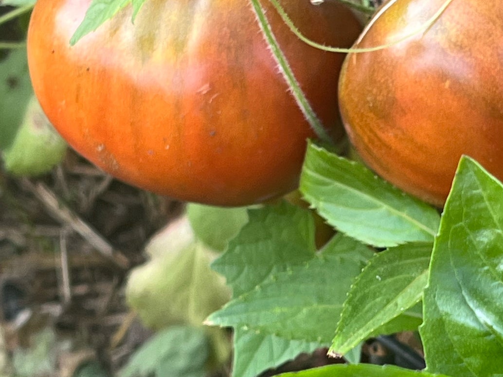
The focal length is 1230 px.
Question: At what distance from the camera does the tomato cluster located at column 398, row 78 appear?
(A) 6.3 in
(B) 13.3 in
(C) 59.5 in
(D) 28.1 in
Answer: B

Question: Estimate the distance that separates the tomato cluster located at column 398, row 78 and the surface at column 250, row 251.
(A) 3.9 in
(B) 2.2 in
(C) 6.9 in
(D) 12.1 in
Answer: A

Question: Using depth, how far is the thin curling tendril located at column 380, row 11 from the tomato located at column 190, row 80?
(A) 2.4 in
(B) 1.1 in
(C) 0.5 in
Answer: A

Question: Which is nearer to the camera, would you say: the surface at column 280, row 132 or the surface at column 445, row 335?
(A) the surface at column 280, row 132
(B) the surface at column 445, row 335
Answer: B

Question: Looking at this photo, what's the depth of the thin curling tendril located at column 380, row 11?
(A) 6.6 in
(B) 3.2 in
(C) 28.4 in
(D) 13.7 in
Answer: D

